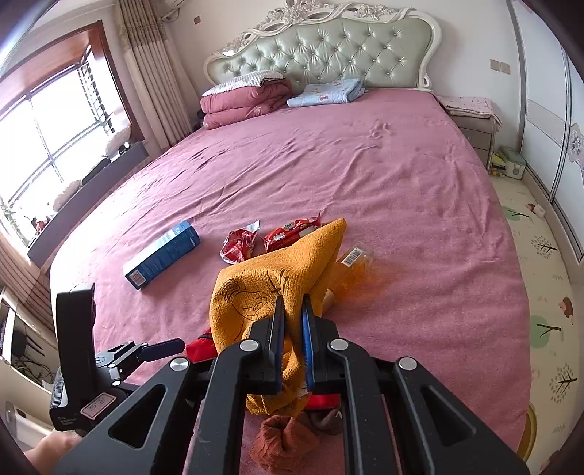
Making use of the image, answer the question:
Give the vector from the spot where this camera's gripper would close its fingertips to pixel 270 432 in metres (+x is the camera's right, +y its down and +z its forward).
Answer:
(-0.017, 0.113, 0.004)

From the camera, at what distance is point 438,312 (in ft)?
0.72

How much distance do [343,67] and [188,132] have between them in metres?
1.67

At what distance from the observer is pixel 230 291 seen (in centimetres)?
14.1

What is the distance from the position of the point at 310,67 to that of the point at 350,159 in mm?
1468

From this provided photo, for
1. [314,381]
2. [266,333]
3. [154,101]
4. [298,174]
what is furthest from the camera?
[154,101]

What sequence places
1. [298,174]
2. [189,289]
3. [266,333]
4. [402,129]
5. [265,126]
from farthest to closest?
[265,126], [402,129], [298,174], [189,289], [266,333]

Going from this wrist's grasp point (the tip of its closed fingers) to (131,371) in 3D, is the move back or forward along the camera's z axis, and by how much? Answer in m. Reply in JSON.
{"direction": "forward", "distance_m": 0.024}

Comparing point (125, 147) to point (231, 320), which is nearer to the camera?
point (231, 320)

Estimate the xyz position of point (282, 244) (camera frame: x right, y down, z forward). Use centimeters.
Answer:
(-1.3, -0.2, 35.3)

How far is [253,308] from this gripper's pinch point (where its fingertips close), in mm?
25

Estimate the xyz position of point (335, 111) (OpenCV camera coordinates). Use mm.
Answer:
(228, -670, 967)

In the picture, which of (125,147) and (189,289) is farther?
(125,147)

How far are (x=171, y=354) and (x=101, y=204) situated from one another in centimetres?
151.1

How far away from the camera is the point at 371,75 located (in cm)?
122.7

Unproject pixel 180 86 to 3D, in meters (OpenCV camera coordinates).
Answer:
(-1.199, -1.738, 1.765)

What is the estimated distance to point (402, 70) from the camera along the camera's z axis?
42.91 inches

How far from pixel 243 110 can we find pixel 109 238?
125.3 centimetres

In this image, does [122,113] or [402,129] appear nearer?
[402,129]

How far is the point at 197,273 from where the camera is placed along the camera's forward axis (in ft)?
1.22

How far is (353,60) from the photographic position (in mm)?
1198

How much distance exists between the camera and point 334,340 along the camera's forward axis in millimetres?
79

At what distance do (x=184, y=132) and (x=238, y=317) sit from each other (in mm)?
2468

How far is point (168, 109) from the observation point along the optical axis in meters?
1.72

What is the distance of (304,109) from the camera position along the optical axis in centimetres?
117.0

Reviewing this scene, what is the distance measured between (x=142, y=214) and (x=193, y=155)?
542mm

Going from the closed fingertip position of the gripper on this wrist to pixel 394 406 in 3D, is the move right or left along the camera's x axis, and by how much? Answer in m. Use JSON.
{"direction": "right", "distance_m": 0.034}
